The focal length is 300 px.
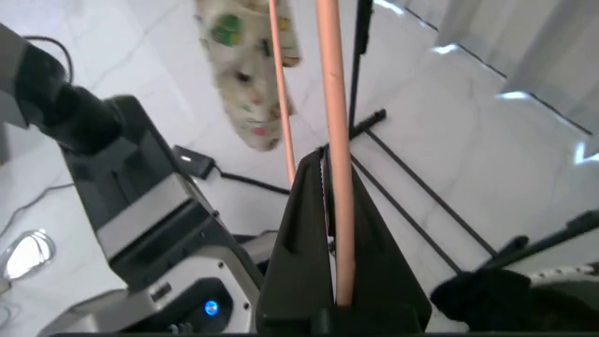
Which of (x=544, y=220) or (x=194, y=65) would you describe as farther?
(x=194, y=65)

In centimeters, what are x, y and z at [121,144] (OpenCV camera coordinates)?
(-27.4, -3.8, 46.5)

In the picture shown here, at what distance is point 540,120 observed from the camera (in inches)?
50.45

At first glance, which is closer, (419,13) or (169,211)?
(169,211)

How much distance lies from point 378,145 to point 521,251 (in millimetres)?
652

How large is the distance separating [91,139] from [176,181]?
0.482 ft

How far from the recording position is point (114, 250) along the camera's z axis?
0.401 meters

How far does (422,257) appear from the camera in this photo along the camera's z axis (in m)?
1.068

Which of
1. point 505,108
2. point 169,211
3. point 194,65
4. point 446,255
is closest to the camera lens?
point 169,211

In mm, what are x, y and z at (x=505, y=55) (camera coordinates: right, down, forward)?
(942, -513, 1350)

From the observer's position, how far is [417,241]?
109.7cm

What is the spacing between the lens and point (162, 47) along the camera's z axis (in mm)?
1712

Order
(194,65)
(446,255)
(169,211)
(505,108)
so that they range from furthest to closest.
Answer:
(194,65) > (505,108) > (446,255) > (169,211)

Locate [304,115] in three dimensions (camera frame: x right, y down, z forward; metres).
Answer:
(0.033, -0.251, 1.420)

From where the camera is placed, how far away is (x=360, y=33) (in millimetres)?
874

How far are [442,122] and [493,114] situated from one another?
0.748 feet

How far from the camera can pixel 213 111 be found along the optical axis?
145.6 cm

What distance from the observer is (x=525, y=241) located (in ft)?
3.381

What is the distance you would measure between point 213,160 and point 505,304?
108.9cm

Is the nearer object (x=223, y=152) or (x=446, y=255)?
(x=446, y=255)

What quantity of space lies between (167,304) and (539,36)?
4.804 ft

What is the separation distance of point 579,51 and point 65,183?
2130 mm

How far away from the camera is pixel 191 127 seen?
1419mm
